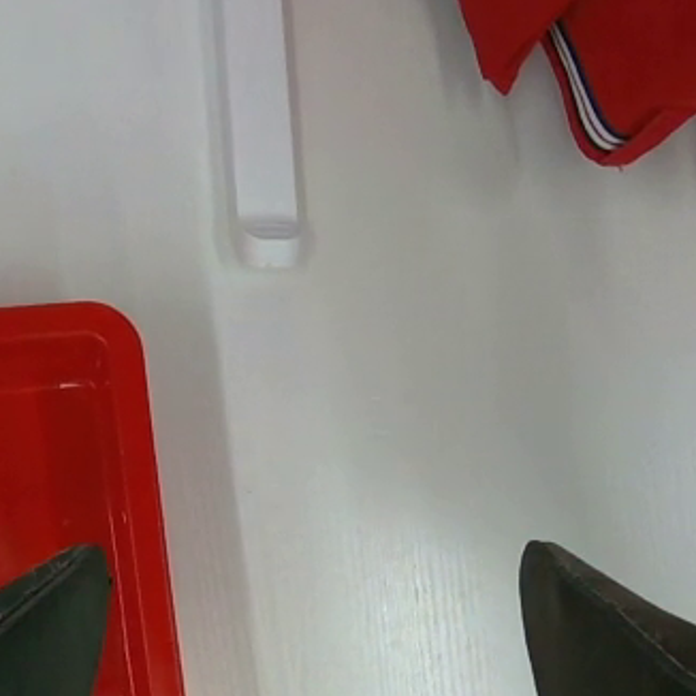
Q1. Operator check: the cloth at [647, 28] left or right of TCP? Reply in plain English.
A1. Relative to the end effector, the cloth at [647, 28] falls on the right.

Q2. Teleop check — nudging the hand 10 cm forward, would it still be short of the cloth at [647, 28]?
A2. Yep

